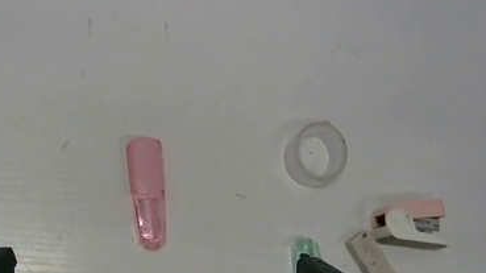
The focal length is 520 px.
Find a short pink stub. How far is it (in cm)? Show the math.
Location: (144, 157)
Edge pixels: (143, 137), (151, 250)
Apparent size = √((151 − 143)² + (250 − 137)²) = 113 px
Real size ≈ 8.6 cm
Distance = focal length × real size / apparent size = 520 × 8.6 / 113 = 39.6 cm
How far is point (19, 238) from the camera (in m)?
0.367
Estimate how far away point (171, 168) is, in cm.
40.7
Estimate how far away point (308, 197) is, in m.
0.431
